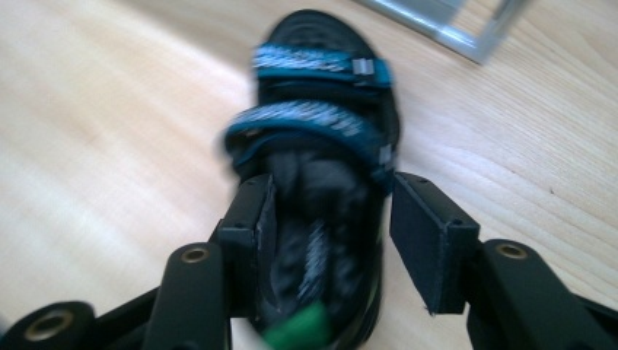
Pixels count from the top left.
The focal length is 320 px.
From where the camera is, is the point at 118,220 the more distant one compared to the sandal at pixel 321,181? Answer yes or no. Yes
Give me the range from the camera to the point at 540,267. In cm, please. Around 6.2 cm.
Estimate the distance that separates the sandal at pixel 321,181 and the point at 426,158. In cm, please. Roughly 10.9 cm in a straight line.
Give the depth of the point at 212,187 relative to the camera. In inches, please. The point at 212,187 sits about 8.0 in away.
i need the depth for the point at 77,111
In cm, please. I'd say 21.8 cm.
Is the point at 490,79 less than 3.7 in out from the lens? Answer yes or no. No
